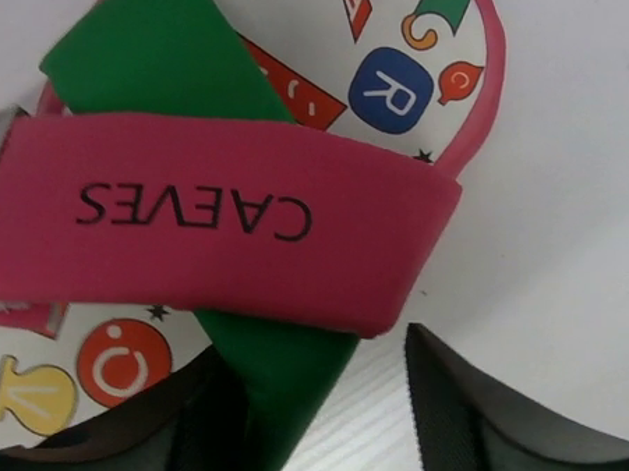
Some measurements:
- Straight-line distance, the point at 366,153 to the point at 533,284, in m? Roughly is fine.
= 0.12
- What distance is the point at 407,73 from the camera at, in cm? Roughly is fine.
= 15
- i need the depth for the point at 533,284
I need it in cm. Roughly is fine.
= 20
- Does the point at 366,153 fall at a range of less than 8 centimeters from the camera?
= No.
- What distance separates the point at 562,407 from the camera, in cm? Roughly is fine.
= 21
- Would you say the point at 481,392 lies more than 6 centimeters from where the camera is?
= Yes.
